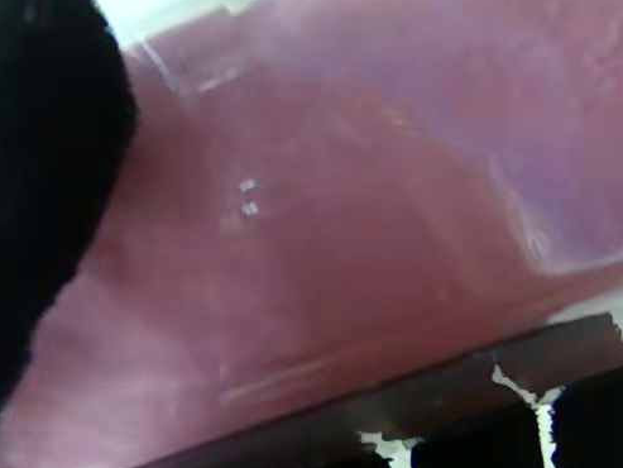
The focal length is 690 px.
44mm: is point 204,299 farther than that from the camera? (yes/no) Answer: yes
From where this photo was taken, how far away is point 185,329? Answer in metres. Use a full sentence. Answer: In this image, the depth of point 185,329 is roughly 0.083m.
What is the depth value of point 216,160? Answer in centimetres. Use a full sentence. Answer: In camera coordinates, point 216,160 has a depth of 8.6cm.
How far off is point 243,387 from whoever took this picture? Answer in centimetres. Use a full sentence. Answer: Along the camera's viewing axis, point 243,387 is 8.1cm out.
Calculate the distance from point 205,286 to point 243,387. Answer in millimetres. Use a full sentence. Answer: In the real scene, point 205,286 and point 243,387 are separated by 13mm, point to point.
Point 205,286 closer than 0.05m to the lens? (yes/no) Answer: no
